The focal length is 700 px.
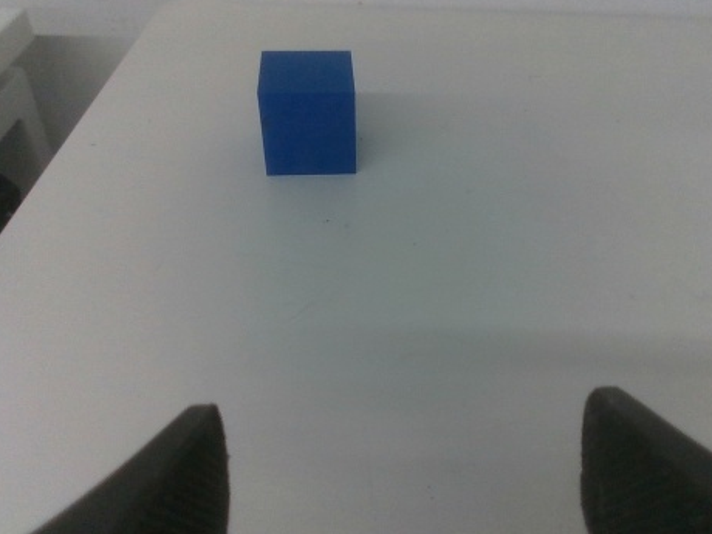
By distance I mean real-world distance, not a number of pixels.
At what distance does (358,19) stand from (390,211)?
0.27m

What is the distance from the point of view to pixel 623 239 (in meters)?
0.34

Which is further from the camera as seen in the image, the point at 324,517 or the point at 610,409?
the point at 324,517

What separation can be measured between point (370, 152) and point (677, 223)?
17.5 cm

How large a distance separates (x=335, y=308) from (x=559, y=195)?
14.8 cm

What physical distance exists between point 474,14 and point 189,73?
243mm

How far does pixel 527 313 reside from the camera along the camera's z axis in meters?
0.31

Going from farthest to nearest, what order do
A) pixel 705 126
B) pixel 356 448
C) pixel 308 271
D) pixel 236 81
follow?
pixel 236 81, pixel 705 126, pixel 308 271, pixel 356 448

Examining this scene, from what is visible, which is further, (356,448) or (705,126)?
(705,126)

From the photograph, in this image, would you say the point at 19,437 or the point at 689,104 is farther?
the point at 689,104

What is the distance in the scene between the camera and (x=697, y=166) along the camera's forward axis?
39.5cm

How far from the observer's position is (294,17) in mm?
579

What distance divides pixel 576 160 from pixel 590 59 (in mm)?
146

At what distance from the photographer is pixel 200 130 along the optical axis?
0.44 meters

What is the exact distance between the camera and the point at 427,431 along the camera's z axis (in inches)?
10.24

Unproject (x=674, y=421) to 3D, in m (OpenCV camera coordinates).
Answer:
(0.120, 0.059, 0.259)

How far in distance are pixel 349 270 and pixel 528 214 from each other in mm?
103

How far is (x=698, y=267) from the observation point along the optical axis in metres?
0.33

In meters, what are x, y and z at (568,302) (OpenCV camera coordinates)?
(0.096, 0.016, 0.311)

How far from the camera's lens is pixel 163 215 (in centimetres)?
36.8

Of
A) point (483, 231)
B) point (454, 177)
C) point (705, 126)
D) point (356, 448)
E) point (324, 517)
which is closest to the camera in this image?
point (324, 517)

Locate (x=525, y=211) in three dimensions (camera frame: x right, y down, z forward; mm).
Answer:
(90, -30, 366)

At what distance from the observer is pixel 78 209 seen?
37.3cm
